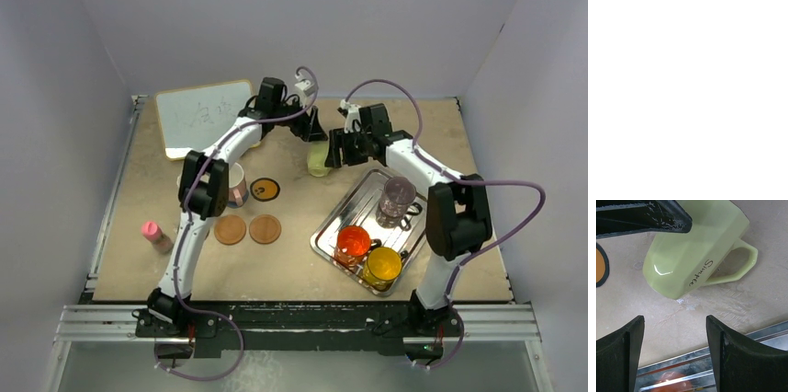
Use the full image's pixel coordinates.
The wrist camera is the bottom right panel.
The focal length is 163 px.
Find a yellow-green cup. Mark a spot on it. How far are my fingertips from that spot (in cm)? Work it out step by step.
Where the fingertips would meet: pixel (674, 318), depth ≈ 15.0 cm
Yellow-green cup: pixel (686, 254), depth ≈ 15.2 cm
Ahead = object depth − fingertip depth = 15.2 − 15.0 = 0.2 cm
Right of the fingertips ≈ 1.0 cm
Down from the fingertips ≈ -6.0 cm
Distance = √(ahead² + right² + down²) = √(0.2² + 1.0² + (-6.0)²) = 6.1 cm
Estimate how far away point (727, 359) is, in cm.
8.7
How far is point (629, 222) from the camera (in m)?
0.108
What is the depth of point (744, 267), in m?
0.207
